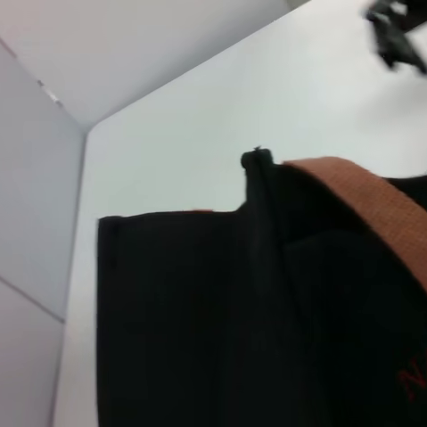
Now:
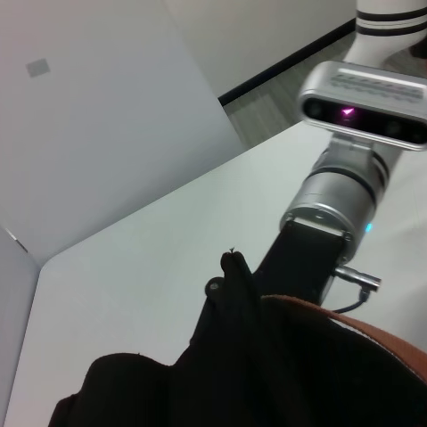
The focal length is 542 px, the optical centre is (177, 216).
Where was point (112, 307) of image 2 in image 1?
[159, 172]
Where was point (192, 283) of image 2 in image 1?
[236, 149]
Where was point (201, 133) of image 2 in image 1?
out of view
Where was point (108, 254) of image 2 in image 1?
[151, 121]
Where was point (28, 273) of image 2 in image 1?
[75, 140]
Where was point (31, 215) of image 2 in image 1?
[74, 82]
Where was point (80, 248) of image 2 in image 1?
[123, 115]
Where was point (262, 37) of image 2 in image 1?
out of view
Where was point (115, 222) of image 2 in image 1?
[155, 89]
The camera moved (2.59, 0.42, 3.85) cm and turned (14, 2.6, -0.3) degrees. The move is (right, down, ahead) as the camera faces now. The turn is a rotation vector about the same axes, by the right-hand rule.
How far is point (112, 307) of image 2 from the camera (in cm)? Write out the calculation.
In image 1: (159, 172)
Lens distortion: small
Without the rotation = (159, 172) rotated by (-14, -2.6, 0.3) degrees = (134, 305)
Disparity in x = 134 - 112 = 22 px
Pixels from centre = 134 - 177 = -43 px
Depth = (focal length * move right - pixels from centre * move ahead) / disparity = (542 * 2.59 - (-43) * 3.85) / 22 = (1403.78 - (-165.55)) / 22 = 1569.33 / 22 = 71.3 cm
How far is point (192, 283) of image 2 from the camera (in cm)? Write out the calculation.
In image 1: (236, 149)
Lens distortion: small
Without the rotation = (236, 149) rotated by (-14, -2.6, 0.3) degrees = (211, 282)
Disparity in x = 211 - 192 = 19 px
Pixels from centre = 211 - 177 = 34 px
Depth = (focal length * move right - pixels from centre * move ahead) / disparity = (542 * 2.59 - 34 * 3.85) / 19 = (1403.78 - 130.9) / 19 = 1272.88 / 19 = 67.0 cm
